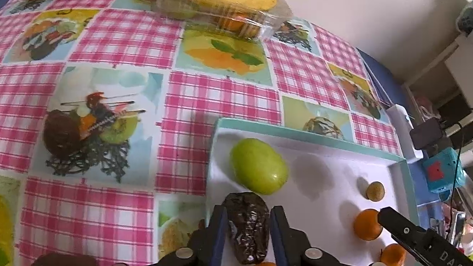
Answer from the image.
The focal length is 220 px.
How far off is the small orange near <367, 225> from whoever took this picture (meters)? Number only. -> 0.198
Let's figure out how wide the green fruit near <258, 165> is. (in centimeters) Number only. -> 5.0
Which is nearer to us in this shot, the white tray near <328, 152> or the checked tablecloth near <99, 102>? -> checked tablecloth
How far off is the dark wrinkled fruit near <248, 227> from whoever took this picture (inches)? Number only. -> 5.8
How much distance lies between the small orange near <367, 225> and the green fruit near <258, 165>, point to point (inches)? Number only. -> 5.5
